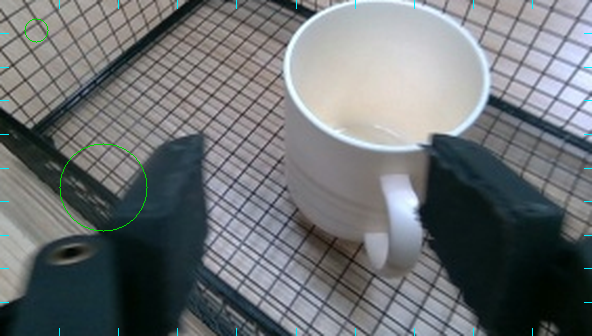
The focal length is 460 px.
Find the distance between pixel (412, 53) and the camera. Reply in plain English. That's 217 mm.
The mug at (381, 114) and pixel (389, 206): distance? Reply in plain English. My estimate is 94 mm.
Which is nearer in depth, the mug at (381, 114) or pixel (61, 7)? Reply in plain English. That would be the mug at (381, 114).
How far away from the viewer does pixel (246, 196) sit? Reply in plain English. Approximately 259 mm.
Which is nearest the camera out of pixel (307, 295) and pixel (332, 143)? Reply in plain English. Pixel (332, 143) is in front.
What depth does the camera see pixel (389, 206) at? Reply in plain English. Approximately 166 mm.
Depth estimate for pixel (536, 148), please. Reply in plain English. I'd estimate 274 mm.
